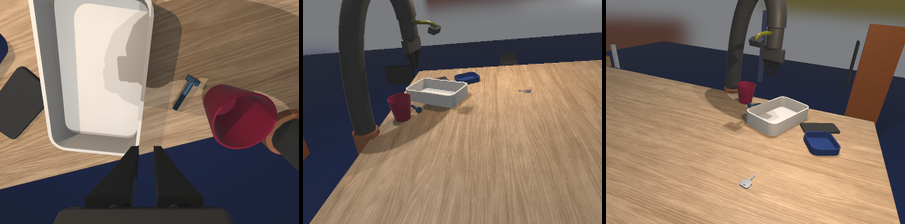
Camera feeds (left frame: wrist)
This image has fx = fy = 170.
**What depth does the camera see point 241,1 at, in cm?**
Point 241,1 sits about 24.2cm away.

**distance camera the bin at 93,71
Give it in cm.**
28.1cm or so.

**What's the depth of point 145,46 in this frame, in cm?**
Depth: 26.4cm.

**Camera-to-bolt at 186,90 range, in cm?**
I'd estimate 28.0cm.

**Between the bin at 93,71 and the phone at 19,102, how far is it, in cm?**
About 14.5cm, straight-line.

**The phone at 19,102 is how far from the camera, in cm?**
Estimated at 29.9cm.

**Does the cup at 238,115 lie beyond 43cm of the camera? True or false?**
false

